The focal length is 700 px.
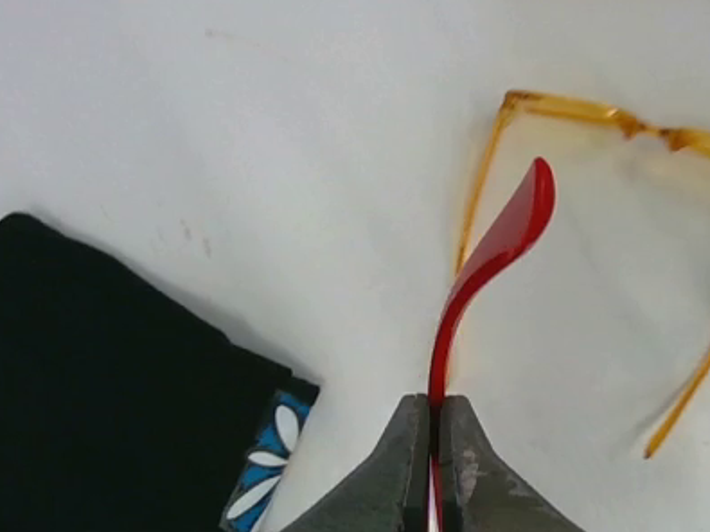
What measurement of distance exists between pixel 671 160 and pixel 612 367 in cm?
10.9

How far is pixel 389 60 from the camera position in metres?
0.386

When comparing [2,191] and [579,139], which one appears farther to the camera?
[2,191]

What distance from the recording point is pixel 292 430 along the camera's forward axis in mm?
353

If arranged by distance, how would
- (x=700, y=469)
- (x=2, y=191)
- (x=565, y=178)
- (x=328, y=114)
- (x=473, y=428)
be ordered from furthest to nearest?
1. (x=2, y=191)
2. (x=328, y=114)
3. (x=565, y=178)
4. (x=700, y=469)
5. (x=473, y=428)

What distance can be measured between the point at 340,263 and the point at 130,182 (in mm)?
130

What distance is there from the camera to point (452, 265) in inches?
14.18

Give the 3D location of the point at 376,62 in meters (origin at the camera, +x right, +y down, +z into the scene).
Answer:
(0.013, -0.109, 0.388)

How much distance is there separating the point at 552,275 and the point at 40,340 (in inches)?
10.66

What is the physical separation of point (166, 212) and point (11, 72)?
0.131 metres

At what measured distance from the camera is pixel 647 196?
1.119ft

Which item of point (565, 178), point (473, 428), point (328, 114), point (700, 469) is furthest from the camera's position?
point (328, 114)

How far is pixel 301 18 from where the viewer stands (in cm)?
40.3

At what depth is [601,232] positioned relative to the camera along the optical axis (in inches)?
13.54

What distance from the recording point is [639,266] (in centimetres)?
33.7

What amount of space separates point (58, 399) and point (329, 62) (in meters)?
0.230

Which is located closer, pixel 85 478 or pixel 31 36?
pixel 85 478

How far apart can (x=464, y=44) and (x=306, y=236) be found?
132mm

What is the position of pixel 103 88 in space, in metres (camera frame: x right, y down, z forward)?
(-0.141, -0.099, 0.426)

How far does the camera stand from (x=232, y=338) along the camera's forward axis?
0.383 metres

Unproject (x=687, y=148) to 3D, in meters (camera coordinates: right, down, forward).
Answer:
(0.167, -0.060, 0.339)

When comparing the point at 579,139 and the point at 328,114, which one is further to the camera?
the point at 328,114

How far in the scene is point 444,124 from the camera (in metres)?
0.373
